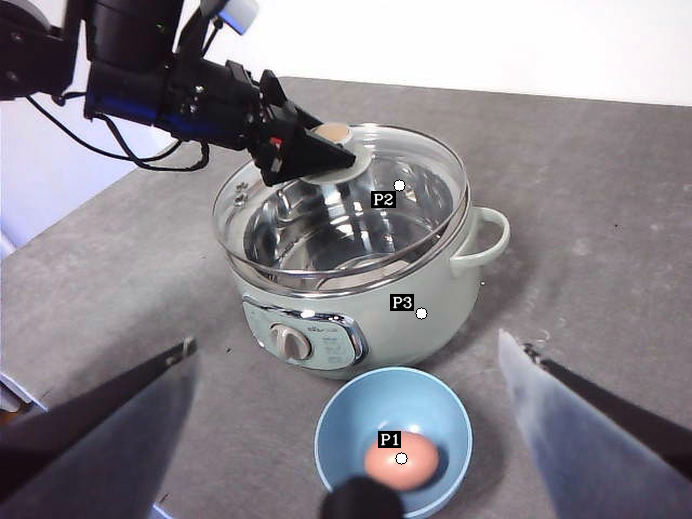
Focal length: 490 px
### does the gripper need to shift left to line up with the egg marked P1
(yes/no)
No

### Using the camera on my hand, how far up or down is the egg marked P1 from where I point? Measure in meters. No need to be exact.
0.21 down

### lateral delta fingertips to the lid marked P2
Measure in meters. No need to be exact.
0.05 right

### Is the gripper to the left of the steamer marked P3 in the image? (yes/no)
Yes

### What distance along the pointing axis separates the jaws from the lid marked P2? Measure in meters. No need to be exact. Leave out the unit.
0.40

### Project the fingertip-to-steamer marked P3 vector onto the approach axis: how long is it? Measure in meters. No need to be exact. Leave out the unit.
0.25

